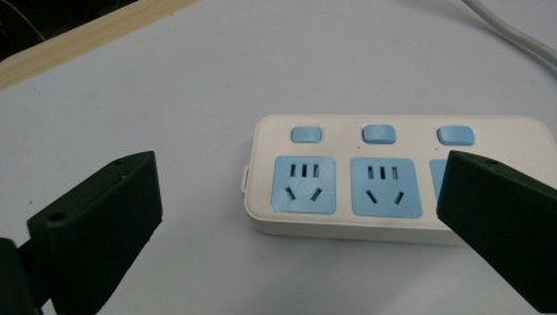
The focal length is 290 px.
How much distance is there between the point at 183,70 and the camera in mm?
256

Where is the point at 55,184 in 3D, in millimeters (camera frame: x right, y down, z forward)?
(-165, 20, 209)

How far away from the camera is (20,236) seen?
19.0 centimetres

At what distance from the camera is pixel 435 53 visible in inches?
9.19

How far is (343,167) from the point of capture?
0.16 meters

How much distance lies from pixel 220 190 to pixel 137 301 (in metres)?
0.08

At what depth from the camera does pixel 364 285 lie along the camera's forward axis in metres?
0.15

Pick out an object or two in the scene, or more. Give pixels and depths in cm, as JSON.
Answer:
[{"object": "white power strip", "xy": [394, 177], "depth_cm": 15.1}]

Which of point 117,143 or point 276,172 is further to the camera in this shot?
point 117,143

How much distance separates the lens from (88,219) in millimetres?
61

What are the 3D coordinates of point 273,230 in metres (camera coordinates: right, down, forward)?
(-0.003, 0.041, 0.159)

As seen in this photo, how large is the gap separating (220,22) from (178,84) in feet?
0.28

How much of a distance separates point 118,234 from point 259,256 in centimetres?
10.7

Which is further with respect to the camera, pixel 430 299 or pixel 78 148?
pixel 78 148

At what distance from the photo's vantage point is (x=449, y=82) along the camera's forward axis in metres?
0.22

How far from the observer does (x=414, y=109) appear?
0.21 meters

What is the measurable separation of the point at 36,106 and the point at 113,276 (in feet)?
0.88

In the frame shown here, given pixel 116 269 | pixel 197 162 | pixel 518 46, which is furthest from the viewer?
pixel 518 46
